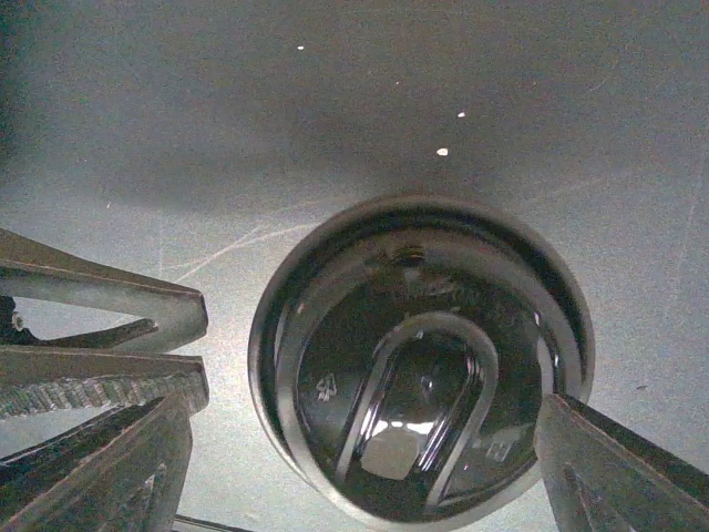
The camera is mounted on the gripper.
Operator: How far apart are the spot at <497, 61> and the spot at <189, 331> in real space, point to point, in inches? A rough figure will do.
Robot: Just about 6 inches.
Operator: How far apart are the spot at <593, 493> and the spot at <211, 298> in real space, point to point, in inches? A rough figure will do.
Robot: Just about 8 inches.
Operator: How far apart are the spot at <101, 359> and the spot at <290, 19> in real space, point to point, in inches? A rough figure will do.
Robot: Just about 7 inches.
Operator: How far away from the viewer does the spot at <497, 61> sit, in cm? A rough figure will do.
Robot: Approximately 18 centimetres.
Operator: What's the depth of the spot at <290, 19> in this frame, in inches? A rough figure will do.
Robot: Somewhere near 8 inches.
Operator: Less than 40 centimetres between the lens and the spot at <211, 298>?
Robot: yes
